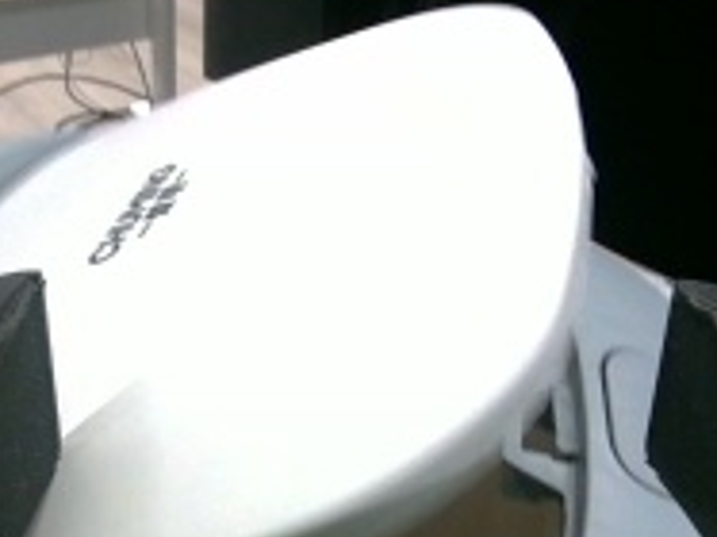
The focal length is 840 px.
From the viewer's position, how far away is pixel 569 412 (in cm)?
16.6

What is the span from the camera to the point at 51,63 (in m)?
2.329

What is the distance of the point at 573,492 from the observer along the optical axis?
0.149 meters

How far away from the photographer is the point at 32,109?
216.2 cm

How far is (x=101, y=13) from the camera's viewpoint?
187.4cm

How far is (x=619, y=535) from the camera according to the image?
138 millimetres

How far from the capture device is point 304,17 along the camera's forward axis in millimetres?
1867

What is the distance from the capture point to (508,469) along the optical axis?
15.9cm

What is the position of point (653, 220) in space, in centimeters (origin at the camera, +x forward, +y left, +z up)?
(132.7, -45.3, 7.1)

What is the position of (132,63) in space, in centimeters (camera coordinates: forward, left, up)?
(236.4, 64.1, 57.4)

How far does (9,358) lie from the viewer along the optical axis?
8.8cm

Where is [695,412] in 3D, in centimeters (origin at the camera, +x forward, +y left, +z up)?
(9.7, -3.9, -1.7)
